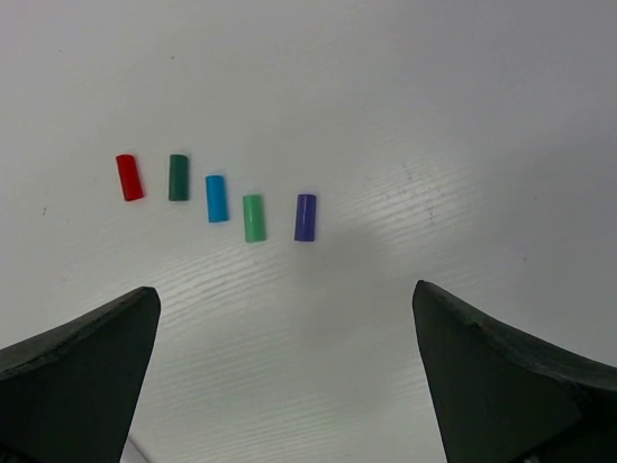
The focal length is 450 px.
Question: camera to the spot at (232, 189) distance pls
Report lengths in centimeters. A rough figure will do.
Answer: Maybe 30 centimeters.

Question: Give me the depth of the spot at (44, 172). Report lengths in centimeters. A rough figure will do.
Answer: 31 centimeters or so.

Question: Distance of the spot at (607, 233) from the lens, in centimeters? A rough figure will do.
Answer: That's 27 centimeters.

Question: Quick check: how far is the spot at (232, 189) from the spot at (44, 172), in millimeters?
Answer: Roughly 138 millimeters in a straight line.

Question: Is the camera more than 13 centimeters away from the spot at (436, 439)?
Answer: yes

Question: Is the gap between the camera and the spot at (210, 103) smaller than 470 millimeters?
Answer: yes

